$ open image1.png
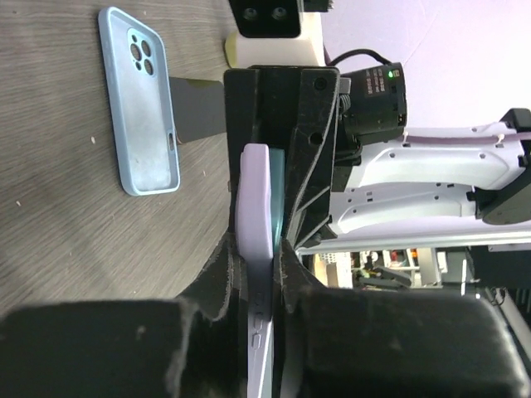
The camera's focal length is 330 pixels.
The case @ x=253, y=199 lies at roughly twelve centimetres from the camera.
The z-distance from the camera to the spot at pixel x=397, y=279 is one hundred forty-two centimetres.
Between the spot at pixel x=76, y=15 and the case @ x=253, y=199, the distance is twenty-five centimetres.
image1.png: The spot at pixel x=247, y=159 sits thirteen centimetres from the camera.
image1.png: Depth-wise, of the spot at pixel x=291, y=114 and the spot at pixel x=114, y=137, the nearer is the spot at pixel x=291, y=114.
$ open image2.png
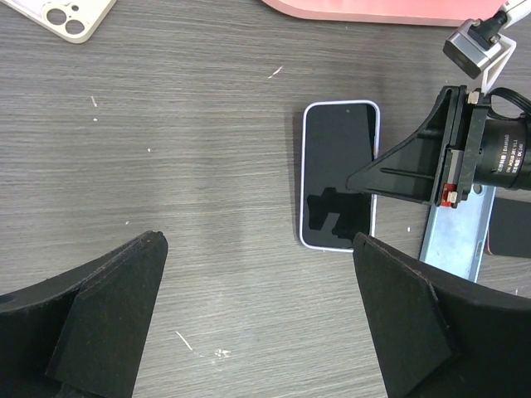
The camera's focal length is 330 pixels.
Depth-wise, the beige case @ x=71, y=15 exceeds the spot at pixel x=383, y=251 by nineteen centimetres.
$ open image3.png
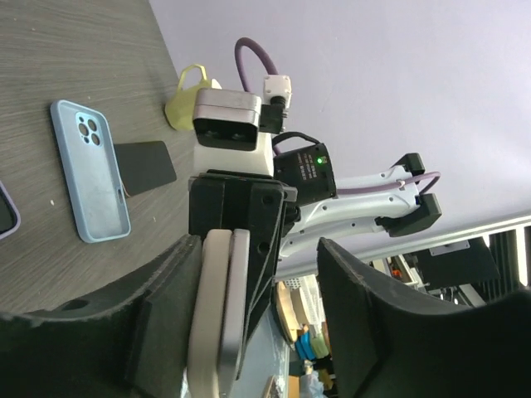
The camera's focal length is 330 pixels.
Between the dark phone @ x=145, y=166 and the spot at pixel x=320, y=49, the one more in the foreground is the dark phone @ x=145, y=166.
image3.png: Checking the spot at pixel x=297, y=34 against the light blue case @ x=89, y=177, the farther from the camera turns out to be the spot at pixel x=297, y=34.
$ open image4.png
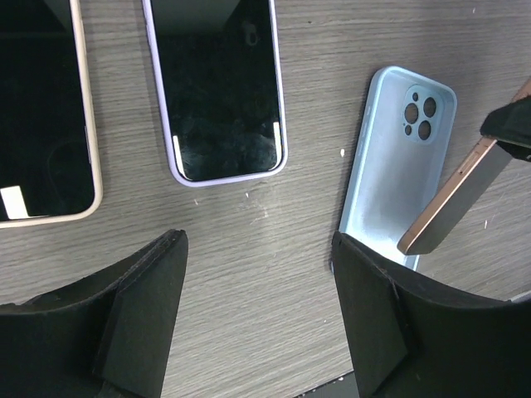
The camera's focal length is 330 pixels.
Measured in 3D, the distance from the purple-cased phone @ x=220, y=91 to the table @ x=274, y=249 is eleven centimetres.
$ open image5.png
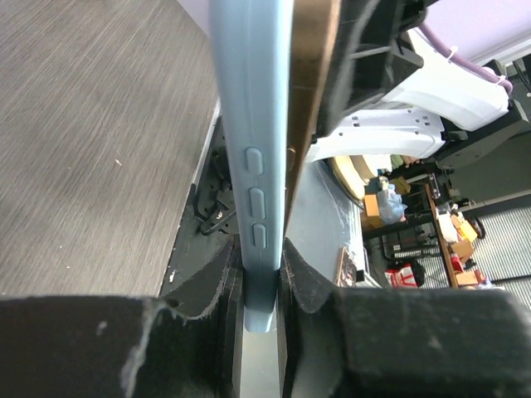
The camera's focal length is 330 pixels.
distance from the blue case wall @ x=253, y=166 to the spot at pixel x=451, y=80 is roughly thirty-three centimetres
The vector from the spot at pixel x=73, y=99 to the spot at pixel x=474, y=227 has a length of four hundred forty-one centimetres.
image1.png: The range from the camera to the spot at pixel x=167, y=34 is thirty-eight centimetres.
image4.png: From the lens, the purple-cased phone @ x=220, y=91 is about nineteen centimetres away.
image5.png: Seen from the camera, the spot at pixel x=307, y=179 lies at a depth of seventy-four centimetres.
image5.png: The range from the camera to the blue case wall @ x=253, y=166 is eight centimetres.
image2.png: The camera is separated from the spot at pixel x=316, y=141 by thirty-five centimetres.
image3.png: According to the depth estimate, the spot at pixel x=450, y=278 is one hundred two centimetres from the camera.
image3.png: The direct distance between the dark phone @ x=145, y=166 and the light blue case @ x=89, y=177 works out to thirteen centimetres.
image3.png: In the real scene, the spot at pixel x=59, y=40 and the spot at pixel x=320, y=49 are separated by fifty-four centimetres, point to point.
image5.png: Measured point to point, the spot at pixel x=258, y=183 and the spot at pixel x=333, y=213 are seventy-four centimetres apart.
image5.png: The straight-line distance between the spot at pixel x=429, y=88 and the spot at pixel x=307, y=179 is forty-three centimetres.
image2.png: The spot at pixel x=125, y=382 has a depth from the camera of eleven centimetres.
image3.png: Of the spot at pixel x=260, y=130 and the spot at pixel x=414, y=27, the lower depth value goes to the spot at pixel x=260, y=130.
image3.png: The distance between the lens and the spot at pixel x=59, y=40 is forty centimetres.
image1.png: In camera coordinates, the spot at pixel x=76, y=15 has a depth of twenty-six centimetres.
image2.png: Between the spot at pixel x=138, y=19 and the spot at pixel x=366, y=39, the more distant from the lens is the spot at pixel x=366, y=39.
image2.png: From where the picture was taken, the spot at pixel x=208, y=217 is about thirty-three centimetres away.
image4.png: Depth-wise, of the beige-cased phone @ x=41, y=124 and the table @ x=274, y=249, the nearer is the beige-cased phone.
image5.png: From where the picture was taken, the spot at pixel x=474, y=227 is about three hundred eighty-two centimetres away.
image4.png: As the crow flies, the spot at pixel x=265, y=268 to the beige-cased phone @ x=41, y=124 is sixteen centimetres.
